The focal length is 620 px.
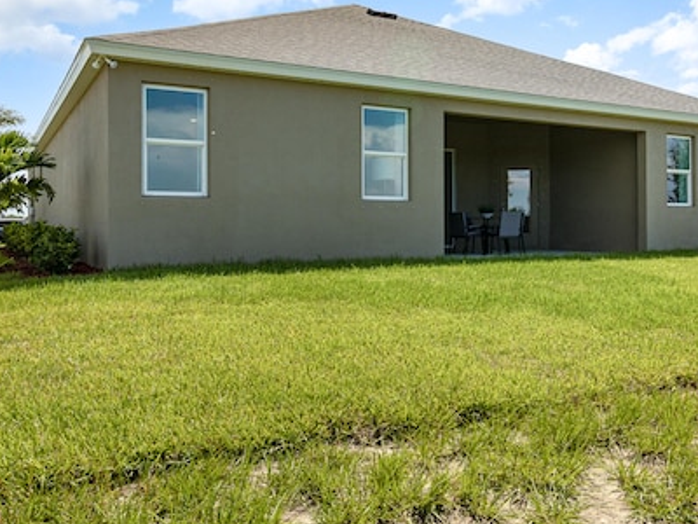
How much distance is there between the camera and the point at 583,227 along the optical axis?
577 inches

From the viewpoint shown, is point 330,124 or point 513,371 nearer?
point 513,371

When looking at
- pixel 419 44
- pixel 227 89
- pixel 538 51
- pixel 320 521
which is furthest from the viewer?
pixel 538 51

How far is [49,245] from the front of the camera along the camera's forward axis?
9.21 meters

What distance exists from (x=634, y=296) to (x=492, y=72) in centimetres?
681

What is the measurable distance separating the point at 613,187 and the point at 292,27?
26.1ft

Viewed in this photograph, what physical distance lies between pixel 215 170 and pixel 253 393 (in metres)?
6.28

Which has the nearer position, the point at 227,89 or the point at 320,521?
the point at 320,521

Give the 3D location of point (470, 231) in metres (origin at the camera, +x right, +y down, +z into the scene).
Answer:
(2.67, -0.68, 13.43)

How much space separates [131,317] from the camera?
5.88 metres

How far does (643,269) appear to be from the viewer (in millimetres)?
9392

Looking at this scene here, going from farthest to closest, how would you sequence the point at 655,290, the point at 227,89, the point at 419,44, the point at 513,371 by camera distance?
the point at 419,44, the point at 227,89, the point at 655,290, the point at 513,371

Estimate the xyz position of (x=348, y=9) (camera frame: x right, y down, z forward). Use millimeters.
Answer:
(-11, -5995, 14431)

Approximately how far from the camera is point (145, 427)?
120 inches

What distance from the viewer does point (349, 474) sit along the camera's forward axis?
264 centimetres

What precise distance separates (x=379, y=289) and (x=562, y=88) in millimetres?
7612

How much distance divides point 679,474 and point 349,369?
1.99 meters

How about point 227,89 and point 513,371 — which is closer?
point 513,371

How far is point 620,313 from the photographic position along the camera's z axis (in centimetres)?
601

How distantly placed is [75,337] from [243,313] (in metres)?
1.47

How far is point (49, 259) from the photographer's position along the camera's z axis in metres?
9.20

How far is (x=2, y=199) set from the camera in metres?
10.1

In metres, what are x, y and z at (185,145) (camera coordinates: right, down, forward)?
(-2.40, -1.72, 9.19)
